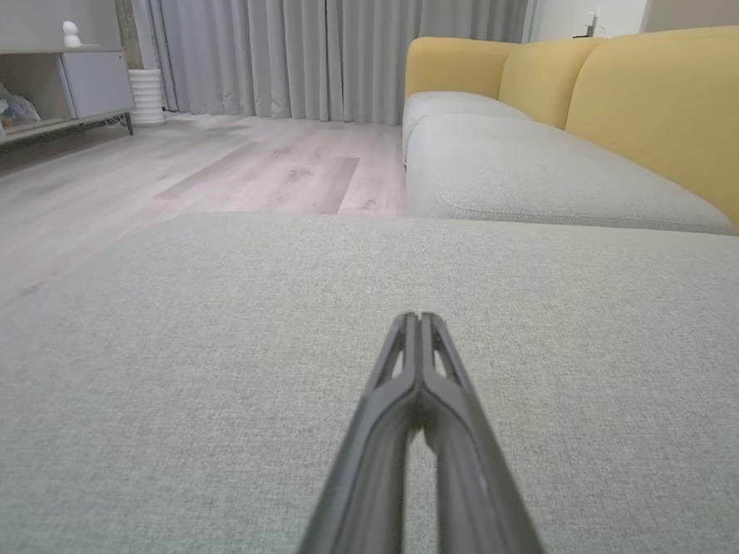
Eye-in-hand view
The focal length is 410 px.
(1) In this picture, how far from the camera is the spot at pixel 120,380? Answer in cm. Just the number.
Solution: 23.8
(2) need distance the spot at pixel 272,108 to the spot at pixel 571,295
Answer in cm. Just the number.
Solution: 375.7
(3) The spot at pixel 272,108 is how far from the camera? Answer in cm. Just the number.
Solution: 362.0
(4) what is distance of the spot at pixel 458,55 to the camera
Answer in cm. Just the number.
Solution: 254.4
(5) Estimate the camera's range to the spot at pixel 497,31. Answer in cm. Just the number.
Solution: 322.1
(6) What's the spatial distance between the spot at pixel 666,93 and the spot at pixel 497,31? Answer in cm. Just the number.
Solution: 279.1
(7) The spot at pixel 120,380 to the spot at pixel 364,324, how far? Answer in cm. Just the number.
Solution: 14.2
